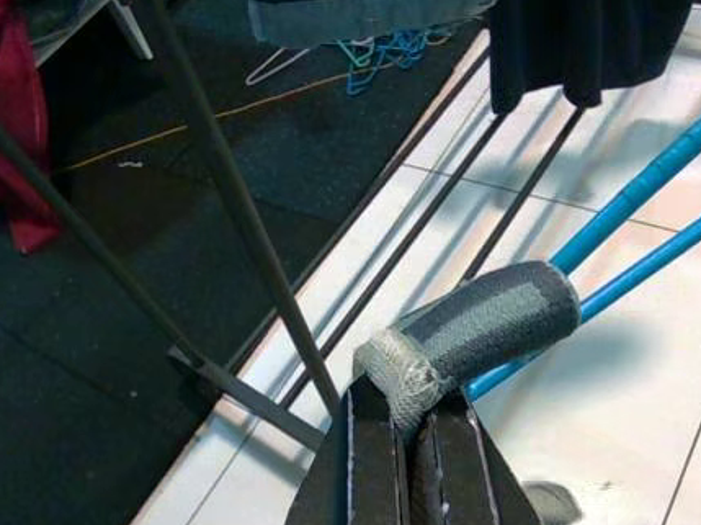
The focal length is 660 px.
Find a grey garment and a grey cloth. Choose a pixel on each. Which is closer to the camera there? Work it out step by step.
Grey garment: pixel (301, 23), depth ≈ 53.2 cm
Grey cloth: pixel (512, 313), depth ≈ 8.7 cm
Depths: 8.7 < 53.2
Answer: grey cloth
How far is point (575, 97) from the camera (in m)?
0.95
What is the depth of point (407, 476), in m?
0.08
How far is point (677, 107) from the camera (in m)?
1.16
